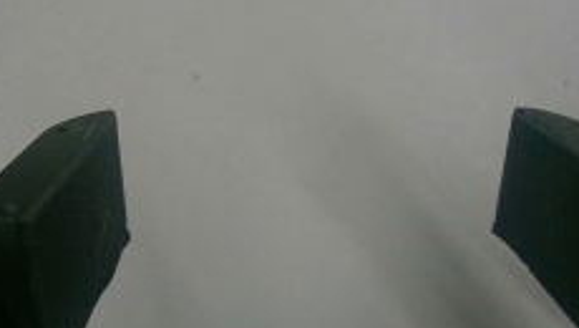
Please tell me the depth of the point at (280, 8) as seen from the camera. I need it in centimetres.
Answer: It's roughly 19cm from the lens.
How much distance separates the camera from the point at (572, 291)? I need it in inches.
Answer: Estimated at 3in.
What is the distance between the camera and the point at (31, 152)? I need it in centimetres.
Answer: About 8cm from the camera.
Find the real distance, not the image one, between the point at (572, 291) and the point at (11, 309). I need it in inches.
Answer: About 3in, straight-line.
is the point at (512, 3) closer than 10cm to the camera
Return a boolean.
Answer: False
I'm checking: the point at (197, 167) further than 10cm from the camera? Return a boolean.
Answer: True
